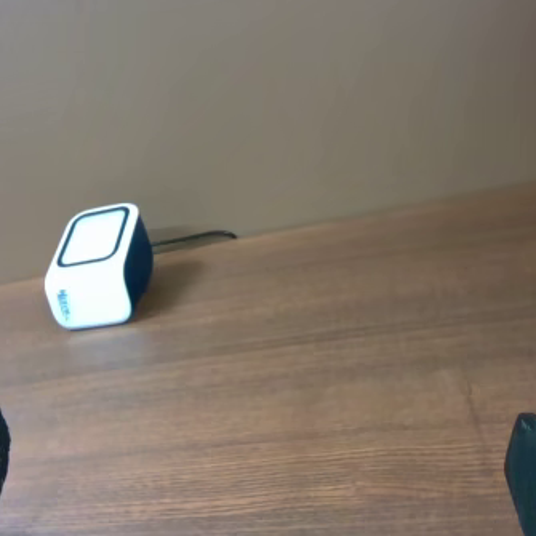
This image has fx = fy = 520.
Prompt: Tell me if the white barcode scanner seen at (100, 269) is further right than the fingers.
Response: no

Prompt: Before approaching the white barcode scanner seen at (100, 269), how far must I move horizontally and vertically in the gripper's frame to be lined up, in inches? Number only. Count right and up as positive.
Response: -6.2, -6.4

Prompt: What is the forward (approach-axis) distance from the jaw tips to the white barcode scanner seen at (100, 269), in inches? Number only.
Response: 15.1

